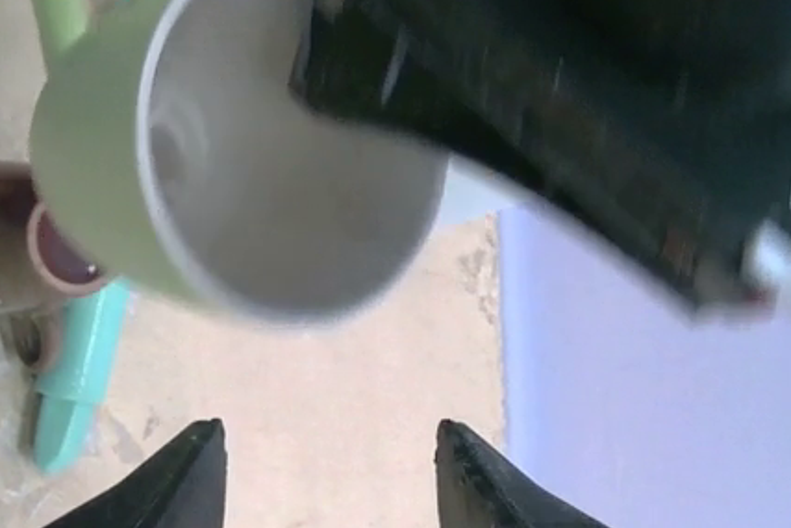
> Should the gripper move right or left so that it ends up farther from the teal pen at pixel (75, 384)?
right
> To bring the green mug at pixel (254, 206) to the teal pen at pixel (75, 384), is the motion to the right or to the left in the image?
left
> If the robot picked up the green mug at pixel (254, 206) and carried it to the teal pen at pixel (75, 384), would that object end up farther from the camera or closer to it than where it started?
farther
